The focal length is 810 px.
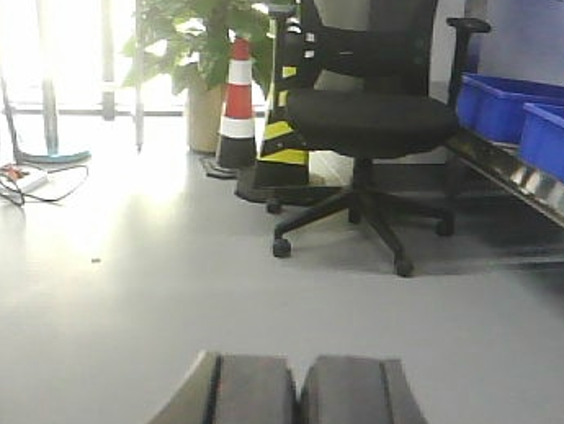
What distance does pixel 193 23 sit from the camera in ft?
10.994

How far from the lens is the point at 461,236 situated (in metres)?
2.651

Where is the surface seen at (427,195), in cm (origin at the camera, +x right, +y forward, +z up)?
(53.4, 299.1, 6.1)

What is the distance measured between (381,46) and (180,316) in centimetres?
110.7

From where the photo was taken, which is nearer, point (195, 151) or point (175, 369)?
point (175, 369)

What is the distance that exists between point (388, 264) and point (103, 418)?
41.77 inches

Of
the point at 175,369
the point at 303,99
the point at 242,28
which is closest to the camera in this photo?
the point at 175,369

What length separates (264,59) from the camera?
3042 mm

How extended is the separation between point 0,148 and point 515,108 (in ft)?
6.536

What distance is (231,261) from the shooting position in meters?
2.357

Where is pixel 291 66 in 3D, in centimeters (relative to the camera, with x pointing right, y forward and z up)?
(3.1, 264.9, 47.2)

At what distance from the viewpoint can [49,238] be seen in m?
2.444

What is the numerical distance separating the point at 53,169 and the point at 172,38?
704 mm

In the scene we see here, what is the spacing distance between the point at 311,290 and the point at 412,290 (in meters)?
0.285

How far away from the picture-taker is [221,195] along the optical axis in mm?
2877

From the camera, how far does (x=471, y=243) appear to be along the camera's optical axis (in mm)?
2595

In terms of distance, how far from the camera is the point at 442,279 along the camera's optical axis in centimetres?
233.3

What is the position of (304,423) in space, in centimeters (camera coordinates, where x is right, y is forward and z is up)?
(0.3, 10.0, -2.6)

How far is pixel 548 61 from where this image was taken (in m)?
2.977

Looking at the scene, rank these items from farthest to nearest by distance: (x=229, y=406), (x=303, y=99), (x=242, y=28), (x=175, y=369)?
(x=242, y=28) → (x=303, y=99) → (x=175, y=369) → (x=229, y=406)

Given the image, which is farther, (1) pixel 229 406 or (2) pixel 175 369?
(2) pixel 175 369

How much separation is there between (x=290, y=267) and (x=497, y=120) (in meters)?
0.749

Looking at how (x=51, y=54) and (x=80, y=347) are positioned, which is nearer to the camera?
(x=80, y=347)
